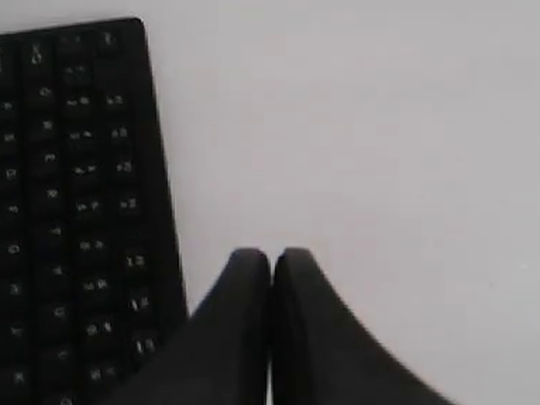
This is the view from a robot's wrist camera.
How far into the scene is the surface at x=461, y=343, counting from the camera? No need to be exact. The depth of the surface at x=461, y=343 is 35 cm.
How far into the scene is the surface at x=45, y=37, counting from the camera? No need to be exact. The depth of the surface at x=45, y=37 is 37 cm.
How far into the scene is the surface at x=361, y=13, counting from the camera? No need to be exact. The depth of the surface at x=361, y=13 is 41 cm.
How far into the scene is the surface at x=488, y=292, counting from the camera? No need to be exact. The depth of the surface at x=488, y=292 is 36 cm.
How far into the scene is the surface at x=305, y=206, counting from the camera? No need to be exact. The depth of the surface at x=305, y=206 is 37 cm.
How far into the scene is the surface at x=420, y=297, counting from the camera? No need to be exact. The depth of the surface at x=420, y=297 is 35 cm.
